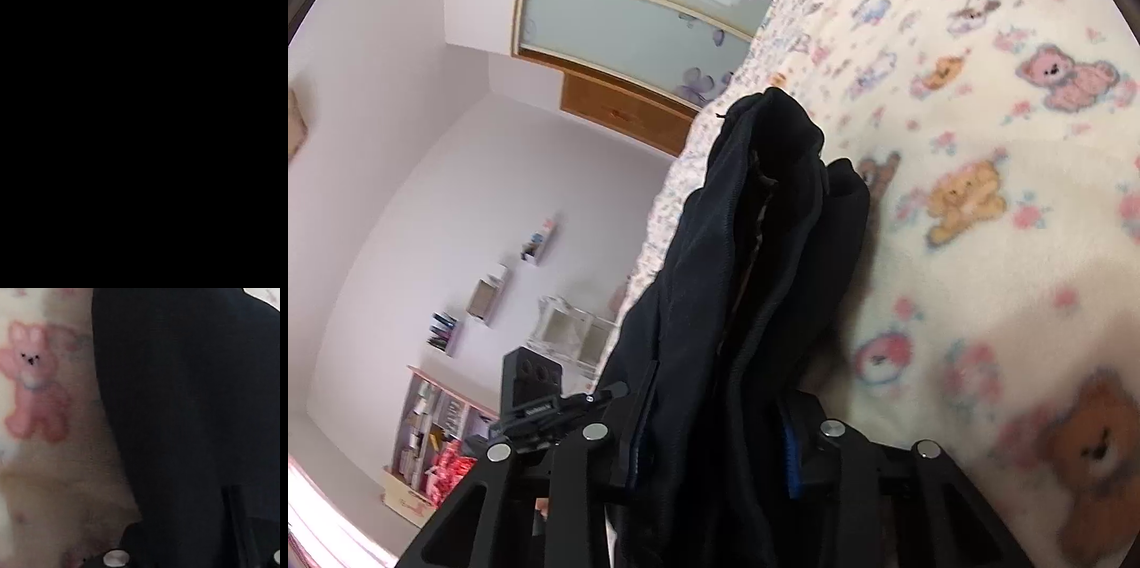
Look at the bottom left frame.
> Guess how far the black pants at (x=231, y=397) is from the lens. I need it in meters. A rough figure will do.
Approximately 0.14 meters.
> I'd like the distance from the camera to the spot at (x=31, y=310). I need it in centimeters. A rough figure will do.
14 centimeters or so.
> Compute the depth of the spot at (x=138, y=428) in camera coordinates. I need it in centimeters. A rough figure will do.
It's 12 centimeters away.
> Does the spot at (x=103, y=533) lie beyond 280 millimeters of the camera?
No.
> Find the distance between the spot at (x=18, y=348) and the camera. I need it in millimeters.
Depth: 130 millimeters.
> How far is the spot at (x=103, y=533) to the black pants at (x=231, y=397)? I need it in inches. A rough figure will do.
roughly 3 inches
